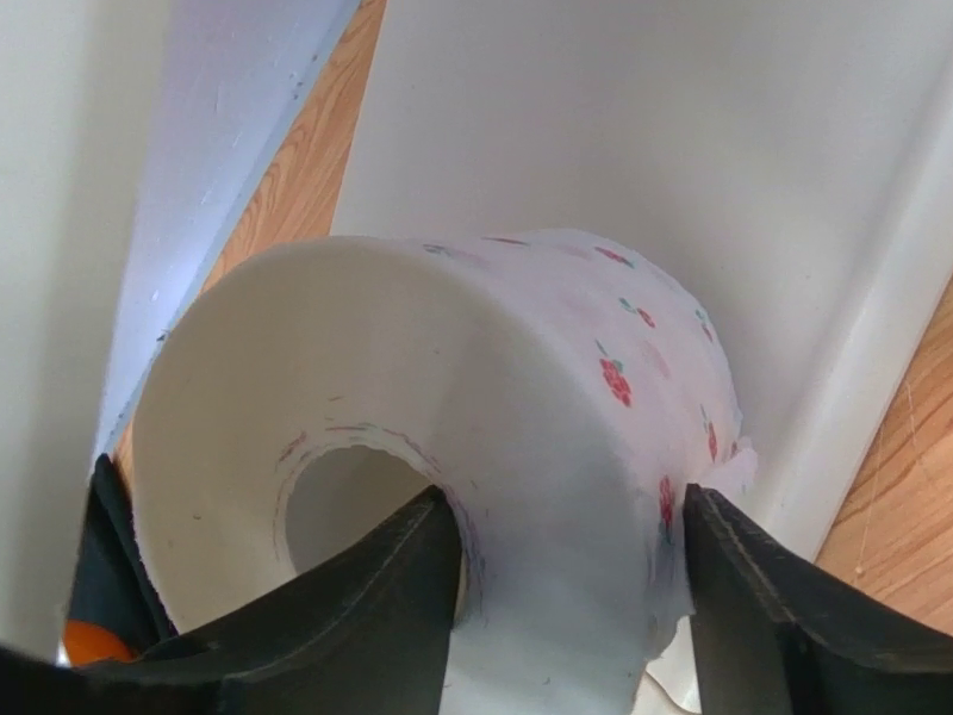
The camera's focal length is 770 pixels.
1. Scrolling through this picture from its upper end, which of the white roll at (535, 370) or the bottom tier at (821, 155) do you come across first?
the bottom tier
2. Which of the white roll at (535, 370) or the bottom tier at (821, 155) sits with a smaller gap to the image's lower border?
the white roll
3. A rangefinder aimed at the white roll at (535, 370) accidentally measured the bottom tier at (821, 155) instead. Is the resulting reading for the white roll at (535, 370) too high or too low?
too high
